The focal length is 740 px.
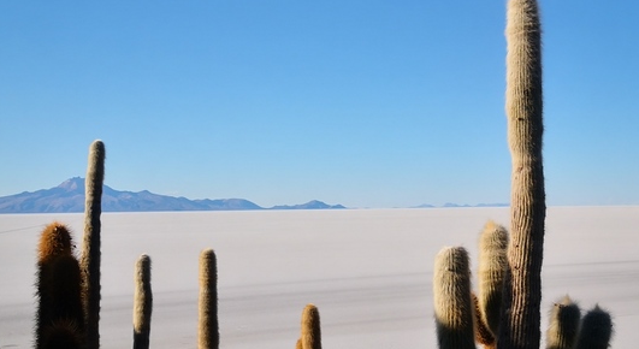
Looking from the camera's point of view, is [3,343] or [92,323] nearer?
[92,323]

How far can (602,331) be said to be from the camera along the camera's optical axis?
598cm

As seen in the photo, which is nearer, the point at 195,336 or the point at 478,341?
the point at 478,341

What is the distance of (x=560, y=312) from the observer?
645 centimetres

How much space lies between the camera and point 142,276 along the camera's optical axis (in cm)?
934

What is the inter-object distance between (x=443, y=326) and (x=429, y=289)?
51.6 feet

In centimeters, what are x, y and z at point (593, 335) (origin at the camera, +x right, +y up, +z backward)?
(221, -129, -596)

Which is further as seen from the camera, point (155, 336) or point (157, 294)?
point (157, 294)

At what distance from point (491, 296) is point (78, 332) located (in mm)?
3605

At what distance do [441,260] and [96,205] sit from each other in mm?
3975

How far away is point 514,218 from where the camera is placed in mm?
5340

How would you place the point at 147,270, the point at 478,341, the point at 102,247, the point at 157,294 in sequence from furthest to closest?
the point at 102,247, the point at 157,294, the point at 147,270, the point at 478,341

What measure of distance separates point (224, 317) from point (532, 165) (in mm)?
13033

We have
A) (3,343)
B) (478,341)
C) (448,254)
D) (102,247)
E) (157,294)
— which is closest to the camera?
(448,254)

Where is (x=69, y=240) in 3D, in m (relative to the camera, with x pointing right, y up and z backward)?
(-2.25, -0.59, -6.78)

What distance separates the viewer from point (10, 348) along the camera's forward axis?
1352cm

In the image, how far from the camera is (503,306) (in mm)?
5459

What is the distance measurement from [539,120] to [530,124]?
0.10 m

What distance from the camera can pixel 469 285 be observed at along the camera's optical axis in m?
5.97

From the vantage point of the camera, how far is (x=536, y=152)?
5.33m

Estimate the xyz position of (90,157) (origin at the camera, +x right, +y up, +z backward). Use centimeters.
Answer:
(-256, 20, -840)

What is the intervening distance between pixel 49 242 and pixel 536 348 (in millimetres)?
4175

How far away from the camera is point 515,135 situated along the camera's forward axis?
5373 millimetres
